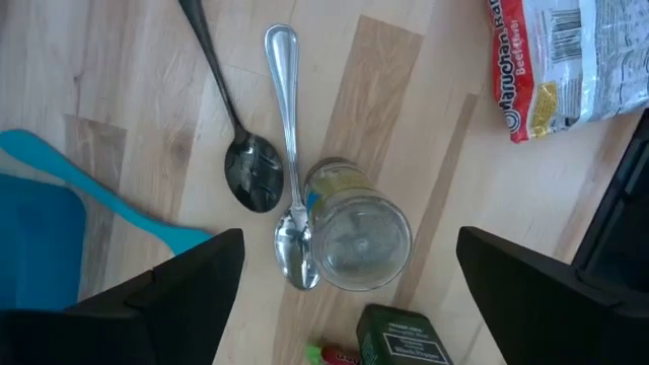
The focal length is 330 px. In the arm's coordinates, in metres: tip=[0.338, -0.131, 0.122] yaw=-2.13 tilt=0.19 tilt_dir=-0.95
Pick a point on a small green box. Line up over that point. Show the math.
Small green box: pixel (406, 340)
Spot straight below the gripper: (345, 218)
Offset right in the picture ≈ 0.054 m
Offset up in the picture ≈ -0.113 m
Picture right, in the arm's axes = (cos(yaw), sin(yaw)) = (cos(-2.13), sin(-2.13)) = (-0.531, -0.848)
Picture up, in the arm's axes = (-sin(yaw), cos(yaw)) = (0.848, -0.531)
Move = offset right × picture right + offset up × picture up = 0.054 × (-0.531, -0.848) + (-0.113) × (0.848, -0.531) = (-0.124, 0.014) m
New position = tip + move = (0.338, -0.131) + (-0.124, 0.014) = (0.214, -0.117) m
Length of the move = √((-0.124)² + 0.014²) = 0.125 m
Lined up before the move (within 0.02 m)? 0.125 ≥ 0.02, so no
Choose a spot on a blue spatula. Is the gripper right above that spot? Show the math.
Blue spatula: pixel (113, 198)
Spot straight below the gripper: (345, 218)
Offset right in the picture ≈ -0.149 m
Offset up in the picture ≈ -0.008 m, ignoring height (the point only appears above the landing spot because of the viewpoint)
Picture right, in the arm's axes = (cos(yaw), sin(yaw)) = (cos(-2.13), sin(-2.13)) = (-0.531, -0.848)
Picture up, in the arm's axes = (-sin(yaw), cos(yaw)) = (0.848, -0.531)
Move = offset right × picture right + offset up × picture up = -0.149 × (-0.531, -0.848) + (-0.008) × (0.848, -0.531) = (0.072, 0.131) m
New position = tip + move = (0.338, -0.131) + (0.072, 0.131) = (0.410, 0.000) m
Length of the move = √(0.072² + 0.131²) = 0.149 m
Lined up (within 0.02 m)? 0.149 ≥ 0.02, so no
